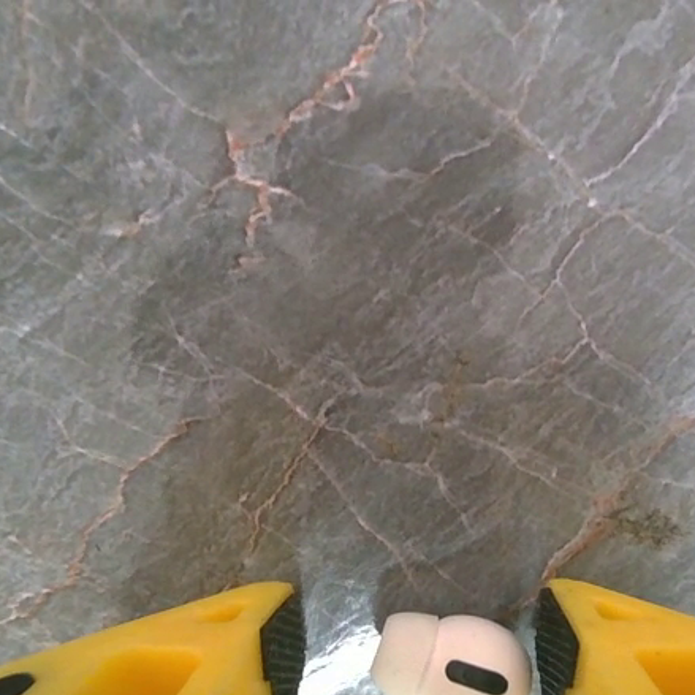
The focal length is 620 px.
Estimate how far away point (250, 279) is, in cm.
7.9
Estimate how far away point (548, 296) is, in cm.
8.1
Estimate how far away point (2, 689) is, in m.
0.06
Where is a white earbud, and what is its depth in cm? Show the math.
Position in the image: (463, 665)
Opposite edges: (379, 686), (529, 686)
Span in pixels = 529 − 379 = 150 px
Physical span ≈ 2.1 cm
Depth = focal length × physical span ÷ span in pixels = 620 × 2.1 ÷ 150 = 8.7 cm
